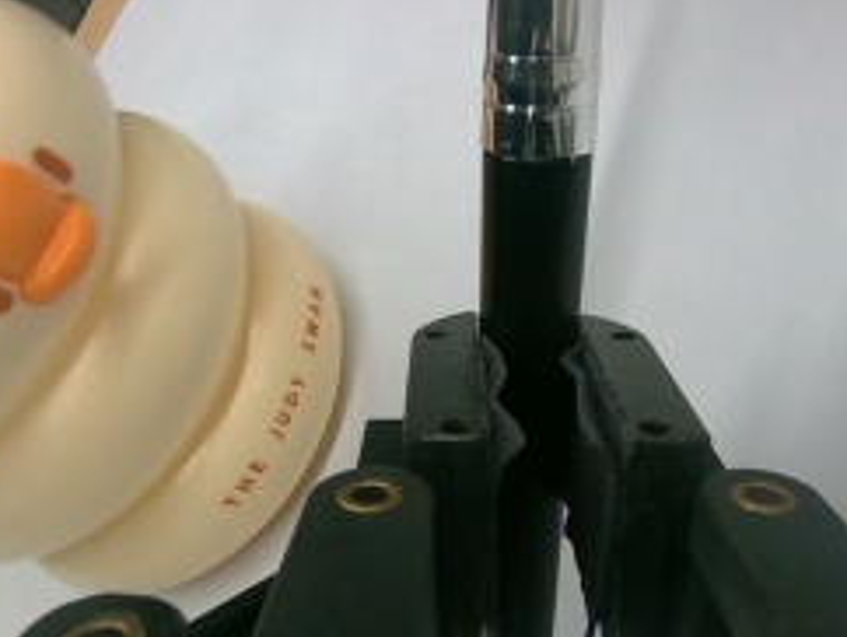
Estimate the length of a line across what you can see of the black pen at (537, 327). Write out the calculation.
Actual size ≈ 1.3 cm
Opposite edges: (479, 325), (574, 329)
Apparent size = sqrt((574 - 479)^2 + (329 - 325)^2) = 95 px
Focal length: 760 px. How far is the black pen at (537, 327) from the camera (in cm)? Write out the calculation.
Distance from the camera = focal length * actual size / apparent size = 760 * 1.3 / 95 = 10.4 cm
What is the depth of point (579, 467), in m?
0.093
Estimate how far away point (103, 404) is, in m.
0.132
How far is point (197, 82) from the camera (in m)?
0.286
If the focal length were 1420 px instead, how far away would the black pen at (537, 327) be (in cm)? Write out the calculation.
Distance from the camera = focal length * actual size / apparent size = 1420 * 1.3 / 95 = 19.4 cm
